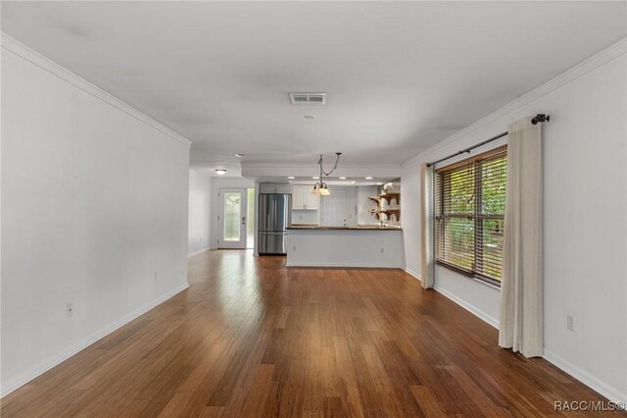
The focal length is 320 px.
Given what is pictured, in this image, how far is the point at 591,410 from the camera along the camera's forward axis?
2.08m

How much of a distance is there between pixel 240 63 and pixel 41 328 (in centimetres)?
256

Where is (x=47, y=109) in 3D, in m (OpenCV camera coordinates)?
(-2.10, -0.79, 2.54)

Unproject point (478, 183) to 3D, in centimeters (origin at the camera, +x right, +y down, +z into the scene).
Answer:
(210, -32, 408)

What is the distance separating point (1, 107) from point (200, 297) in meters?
3.24

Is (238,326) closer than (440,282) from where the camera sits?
Yes

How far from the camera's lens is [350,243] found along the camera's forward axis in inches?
298

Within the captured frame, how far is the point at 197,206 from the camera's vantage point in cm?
960

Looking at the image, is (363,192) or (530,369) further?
(363,192)

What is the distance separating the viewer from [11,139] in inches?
88.1

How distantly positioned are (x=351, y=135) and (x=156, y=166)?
2.74 metres

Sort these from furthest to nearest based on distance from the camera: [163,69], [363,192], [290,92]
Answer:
[363,192], [290,92], [163,69]

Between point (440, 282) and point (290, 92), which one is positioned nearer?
point (290, 92)

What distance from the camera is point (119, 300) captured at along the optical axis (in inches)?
137

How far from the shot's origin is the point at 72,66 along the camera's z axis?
2598 millimetres

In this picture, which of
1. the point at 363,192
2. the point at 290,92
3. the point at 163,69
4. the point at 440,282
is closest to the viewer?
the point at 163,69

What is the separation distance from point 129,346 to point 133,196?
1655mm

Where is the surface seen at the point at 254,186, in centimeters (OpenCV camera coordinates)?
(-189, -70, 1021)

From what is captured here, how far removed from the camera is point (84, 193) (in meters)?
2.97

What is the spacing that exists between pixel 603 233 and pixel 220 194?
10.0 metres

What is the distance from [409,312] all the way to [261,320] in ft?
6.17

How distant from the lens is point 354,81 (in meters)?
2.83

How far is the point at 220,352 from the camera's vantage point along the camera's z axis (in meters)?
2.87
